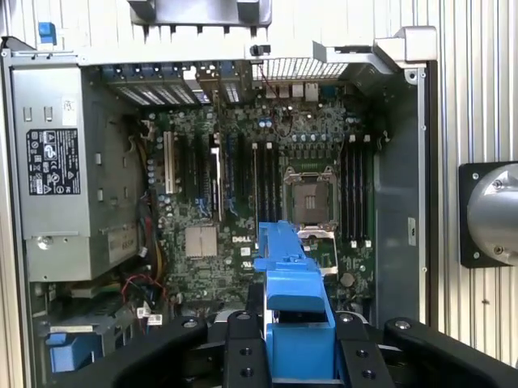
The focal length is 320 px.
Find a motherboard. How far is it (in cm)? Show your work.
Location: (231, 169)
Opposite edges: (154, 199), (373, 197)
Size in the image = sqrt((373 - 154)^2 + (199 - 197)^2) = 219 px
Physical size ≈ 31.4 cm
Distance = focal length * physical size / size in the image = 320 * 31.4 / 219 = 45.9 cm
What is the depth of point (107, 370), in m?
0.084
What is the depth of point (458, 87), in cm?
47.3
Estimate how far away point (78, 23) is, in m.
0.460
